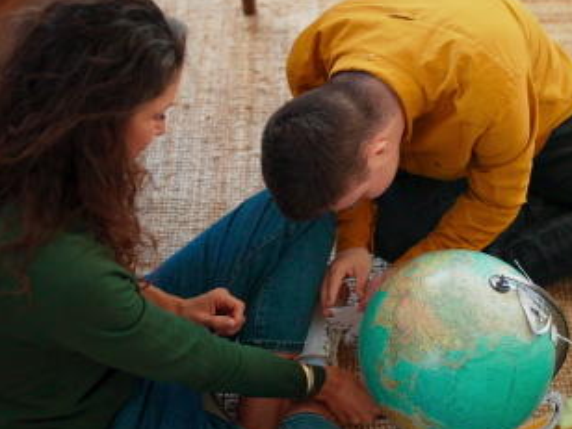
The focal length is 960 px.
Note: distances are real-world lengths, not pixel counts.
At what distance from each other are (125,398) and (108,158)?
424mm

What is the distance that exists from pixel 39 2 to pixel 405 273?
66 centimetres

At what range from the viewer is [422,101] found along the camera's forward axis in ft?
5.17

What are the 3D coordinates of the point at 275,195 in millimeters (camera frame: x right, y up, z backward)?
(-15, 29, -1486)

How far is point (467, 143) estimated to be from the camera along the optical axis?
162 centimetres

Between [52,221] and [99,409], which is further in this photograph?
[99,409]

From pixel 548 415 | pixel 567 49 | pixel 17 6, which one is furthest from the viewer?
pixel 567 49

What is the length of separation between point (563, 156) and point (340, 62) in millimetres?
597

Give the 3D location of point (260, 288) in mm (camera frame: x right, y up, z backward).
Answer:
(-43, -130, -1692)

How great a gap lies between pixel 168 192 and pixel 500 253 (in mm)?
797

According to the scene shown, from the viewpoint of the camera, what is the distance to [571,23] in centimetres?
263

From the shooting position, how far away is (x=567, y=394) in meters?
1.76

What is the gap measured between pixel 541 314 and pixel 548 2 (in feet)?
5.05

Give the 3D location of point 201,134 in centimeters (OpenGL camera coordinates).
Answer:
(-21, 20, -238)

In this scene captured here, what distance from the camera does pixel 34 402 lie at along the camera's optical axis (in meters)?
1.36

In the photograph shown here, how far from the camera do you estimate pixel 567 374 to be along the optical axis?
179 cm

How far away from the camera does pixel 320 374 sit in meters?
1.58

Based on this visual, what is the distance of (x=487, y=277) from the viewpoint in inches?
55.9

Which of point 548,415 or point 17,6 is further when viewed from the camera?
point 548,415

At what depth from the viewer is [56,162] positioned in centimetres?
123

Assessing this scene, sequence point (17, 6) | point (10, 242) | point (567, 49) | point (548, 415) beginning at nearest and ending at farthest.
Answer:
point (10, 242)
point (17, 6)
point (548, 415)
point (567, 49)

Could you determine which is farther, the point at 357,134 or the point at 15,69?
the point at 357,134

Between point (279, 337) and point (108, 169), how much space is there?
538mm
